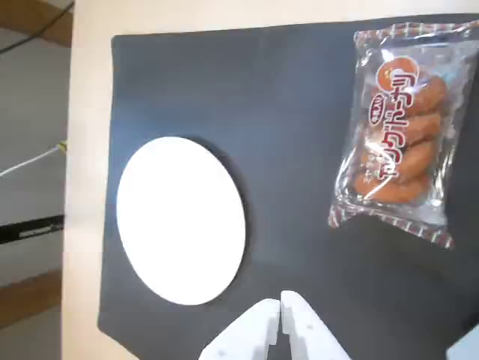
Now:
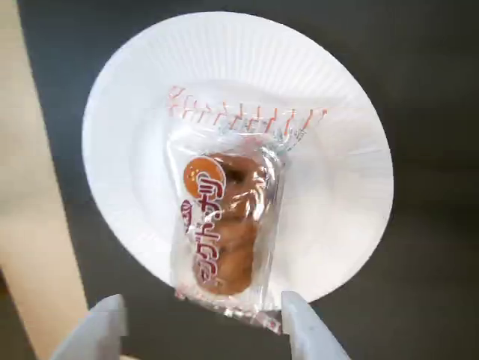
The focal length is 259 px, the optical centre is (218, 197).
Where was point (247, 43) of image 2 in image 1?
[174, 148]
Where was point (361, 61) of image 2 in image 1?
[226, 160]
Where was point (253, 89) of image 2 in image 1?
[178, 170]
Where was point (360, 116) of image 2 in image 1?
[224, 189]
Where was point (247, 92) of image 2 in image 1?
[176, 172]
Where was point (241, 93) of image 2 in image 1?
[174, 172]
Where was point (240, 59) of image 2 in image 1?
[172, 155]
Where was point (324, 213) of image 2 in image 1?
[215, 247]
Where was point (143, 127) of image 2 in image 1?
[131, 186]
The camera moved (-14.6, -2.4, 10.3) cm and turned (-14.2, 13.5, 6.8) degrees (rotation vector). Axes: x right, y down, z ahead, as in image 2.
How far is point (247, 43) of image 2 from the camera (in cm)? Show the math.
Same point in image 1: (174, 148)
Lens distortion: small
Without the rotation = (174, 148) rotated by (14.2, -13.5, -6.8) degrees = (89, 80)
Disparity in x = 89 - 247 = -158 px
Pixels from centre = 89 - 218 = -129 px
Depth = (focal length * move right - pixels from centre * move ahead) / disparity = (259 * (-14.6) - (-129) * 10.3) / (-158) = (-3781.4 - (-1328.7)) / (-158) = -2452.7 / (-158) = 15.5 cm
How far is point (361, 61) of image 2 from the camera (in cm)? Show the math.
Same point in image 1: (226, 160)
Lens distortion: small
Without the rotation = (226, 160) rotated by (14.2, -13.5, -6.8) degrees = (153, 92)
Disparity in x = 153 - 361 = -208 px
Pixels from centre = 153 - 218 = -65 px
Depth = (focal length * move right - pixels from centre * move ahead) / disparity = (259 * (-14.6) - (-65) * 10.3) / (-208) = (-3781.4 - (-669.5)) / (-208) = -3111.9 / (-208) = 15.0 cm
